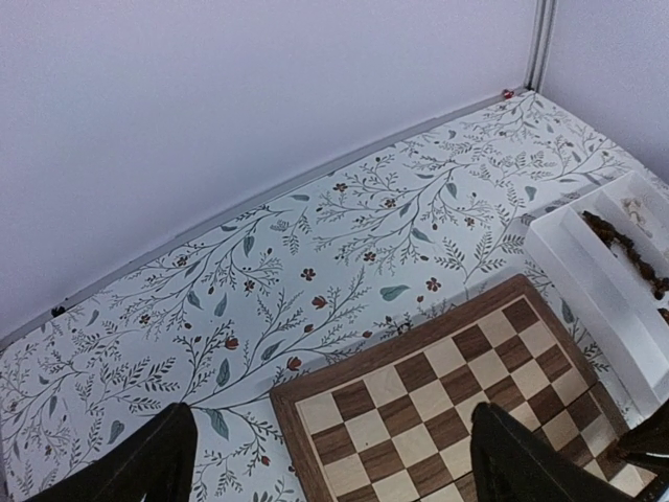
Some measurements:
Is it more than 54 cm from the camera to pixel x=377, y=286? Write 1 for yes and 0 for no.
0
How big is the depth gap between pixel x=295, y=201 and pixel x=575, y=402?
23.2 cm
Of pixel x=36, y=109 and pixel x=545, y=172, which one is farther from the camera?
pixel x=545, y=172
Length of the straight line joining pixel x=296, y=217 and pixel x=36, y=109?
35.4 cm
what depth is pixel x=296, y=217 at
46.8 cm
Would you say pixel x=388, y=72 sits under 100 cm away from the camera? Write 1 for yes and 0 for no.
1
